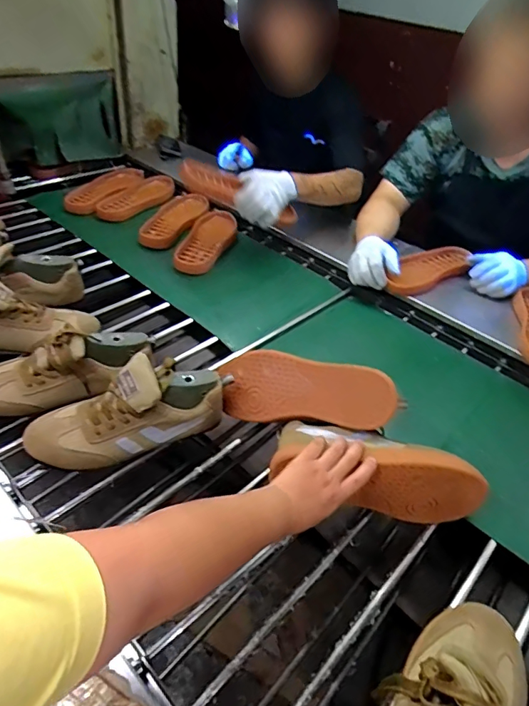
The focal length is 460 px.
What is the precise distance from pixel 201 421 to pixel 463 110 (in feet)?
3.111

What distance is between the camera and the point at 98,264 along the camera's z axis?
3.480 ft

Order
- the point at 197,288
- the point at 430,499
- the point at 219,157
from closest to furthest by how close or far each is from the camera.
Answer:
the point at 430,499
the point at 197,288
the point at 219,157

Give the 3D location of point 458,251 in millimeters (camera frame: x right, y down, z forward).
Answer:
(480, -252, 1128)

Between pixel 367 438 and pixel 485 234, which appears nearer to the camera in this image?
pixel 367 438

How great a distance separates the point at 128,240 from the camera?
117.1 cm

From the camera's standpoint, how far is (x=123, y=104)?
1380mm

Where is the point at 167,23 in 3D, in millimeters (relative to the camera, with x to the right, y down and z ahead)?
(-284, -962, 1328)

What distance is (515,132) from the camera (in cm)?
109.3

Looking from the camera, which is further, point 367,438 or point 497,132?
point 497,132

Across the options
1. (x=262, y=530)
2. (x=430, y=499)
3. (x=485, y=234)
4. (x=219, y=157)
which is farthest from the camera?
(x=219, y=157)

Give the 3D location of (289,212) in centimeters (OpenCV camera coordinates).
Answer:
(6.0, -33.2, 108.0)

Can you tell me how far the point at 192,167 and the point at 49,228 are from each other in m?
0.454

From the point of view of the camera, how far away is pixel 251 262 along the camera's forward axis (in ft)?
3.661

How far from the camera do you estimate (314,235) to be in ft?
4.176

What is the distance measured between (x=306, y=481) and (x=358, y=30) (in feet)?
4.456

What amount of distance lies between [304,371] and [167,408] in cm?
20.3

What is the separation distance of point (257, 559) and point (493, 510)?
341mm

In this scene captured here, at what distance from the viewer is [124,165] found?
4.887 feet

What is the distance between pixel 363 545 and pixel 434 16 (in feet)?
5.049

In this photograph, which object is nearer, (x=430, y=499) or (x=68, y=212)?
(x=430, y=499)

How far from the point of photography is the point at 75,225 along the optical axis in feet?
4.003

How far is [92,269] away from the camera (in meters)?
1.044
